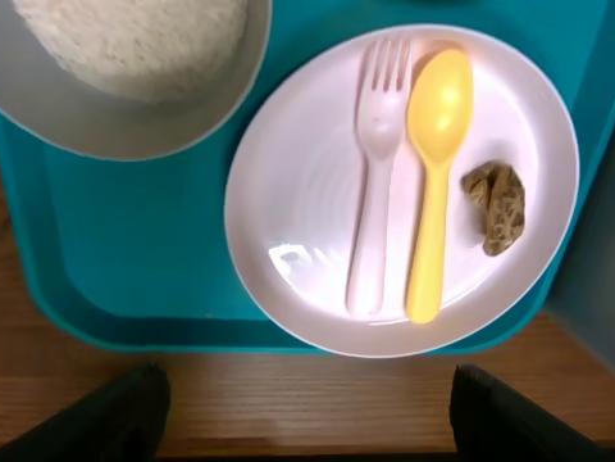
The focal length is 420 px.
Compare the flat teal tray at (118, 257) and the yellow plastic spoon at (437, 167): which is nearer the fingertips?
yellow plastic spoon

How far should you strafe to line up with the small brown food scrap at (497, 205) in millimetres?
right: 97

how far the pink fork at (374, 180) from gripper fingers
Give it in millimetres.
149

Camera distance of the pale pink round plate at (310, 218) in millimetres?
234

From the fingertips, how far forward (along the gripper axis) is the small brown food scrap at (497, 205) in millimetres?
129

